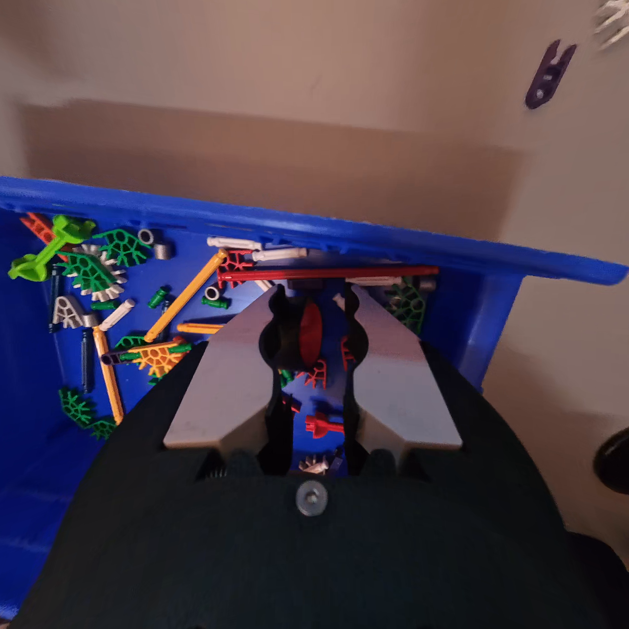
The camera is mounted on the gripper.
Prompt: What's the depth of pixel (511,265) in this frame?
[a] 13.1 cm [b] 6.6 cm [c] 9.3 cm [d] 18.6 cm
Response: [b] 6.6 cm

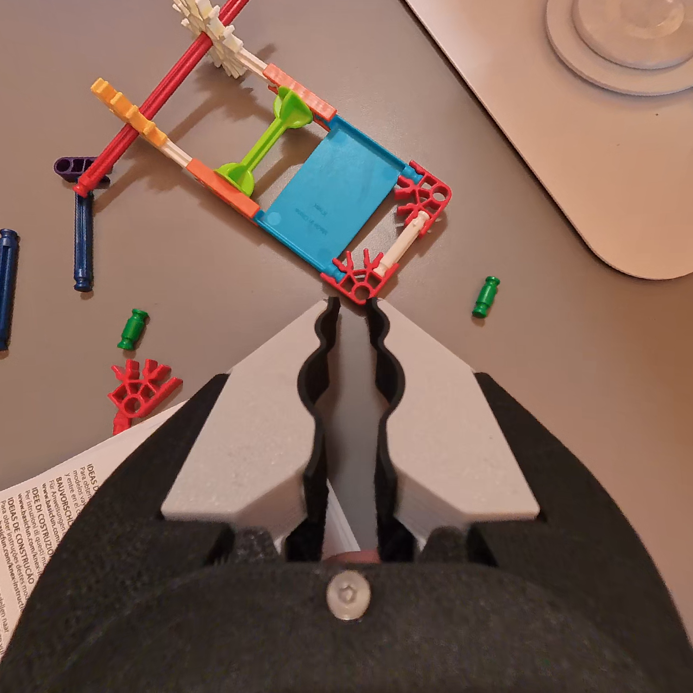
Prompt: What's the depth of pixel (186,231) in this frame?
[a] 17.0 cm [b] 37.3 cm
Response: [a] 17.0 cm

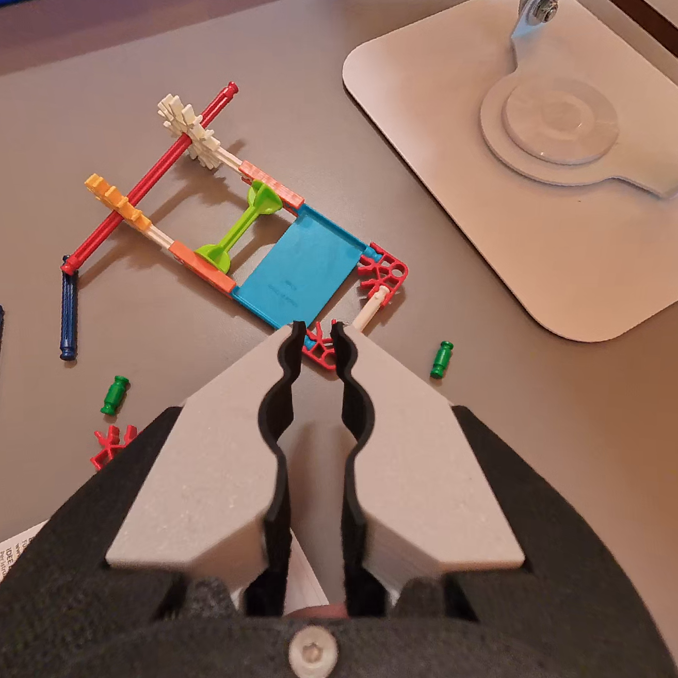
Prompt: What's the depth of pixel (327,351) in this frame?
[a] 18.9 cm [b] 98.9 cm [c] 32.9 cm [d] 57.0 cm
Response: [a] 18.9 cm

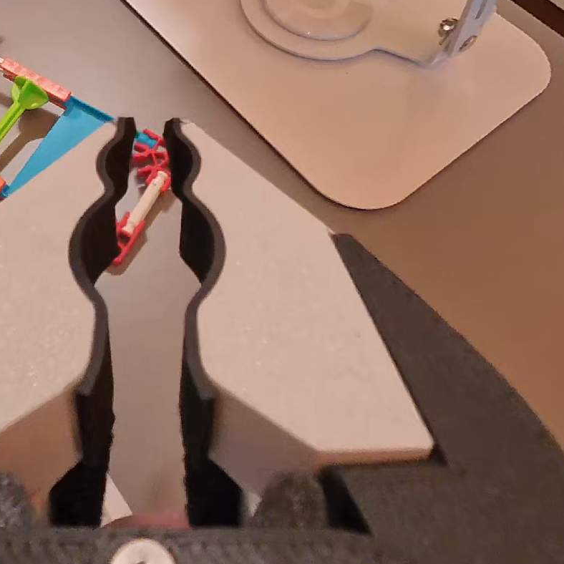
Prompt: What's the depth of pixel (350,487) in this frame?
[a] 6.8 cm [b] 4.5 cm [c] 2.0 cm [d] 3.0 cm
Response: [a] 6.8 cm

